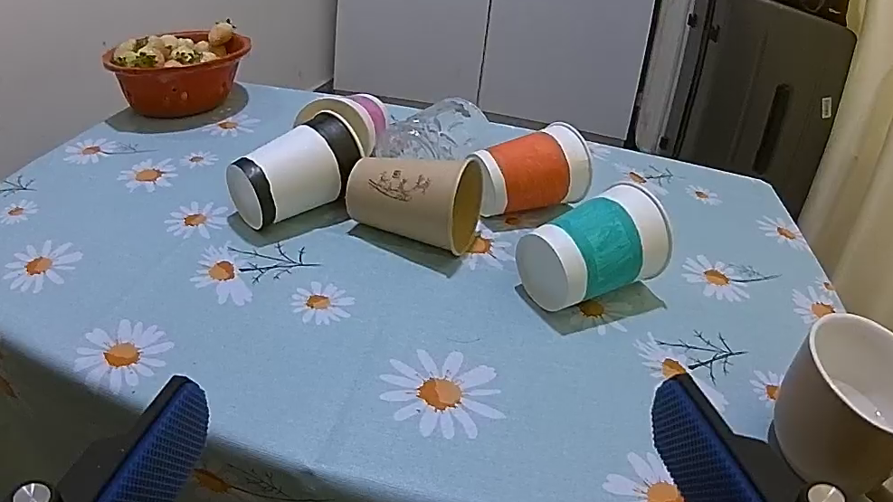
[request] The brown paper cup at pixel (430, 203), length end to end in cm? Return JSON.
[reply] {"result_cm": 10.0}
[request] Edge to edge, how wide is the orange-sleeved cup at pixel (540, 170) in cm? Return JSON.
[reply] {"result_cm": 6.1}
[request] Kindly provide the distance between the brown paper cup at pixel (430, 203) and the light blue daisy cloth at pixel (430, 468). (in cm) Return JSON.
[reply] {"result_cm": 18.4}
[request] Teleop here, how wide is the brown paper cup at pixel (430, 203) so I can set the jaws in cm? Return JSON.
[reply] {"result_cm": 5.6}
[request] Please estimate how far the teal-sleeved cup at pixel (615, 239) lies from the beige mug at pixel (862, 422). (in cm) Return JSON.
[reply] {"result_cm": 19.4}
[request] I'd like to know the width of the teal-sleeved cup at pixel (615, 239). (in cm) Return JSON.
[reply] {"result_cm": 6.1}
